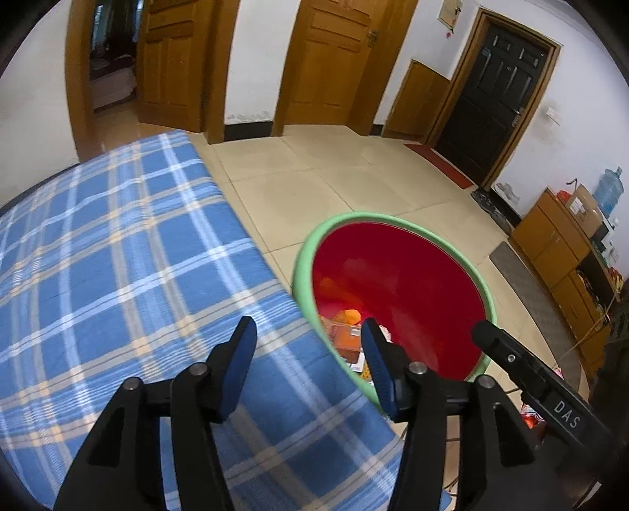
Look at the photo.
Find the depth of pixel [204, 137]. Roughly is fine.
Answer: About 55 in
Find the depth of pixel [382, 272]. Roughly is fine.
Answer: About 15 in
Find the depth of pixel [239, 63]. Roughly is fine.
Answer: About 40 in
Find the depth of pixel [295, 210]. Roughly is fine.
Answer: About 44 in
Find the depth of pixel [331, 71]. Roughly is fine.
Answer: About 60 in
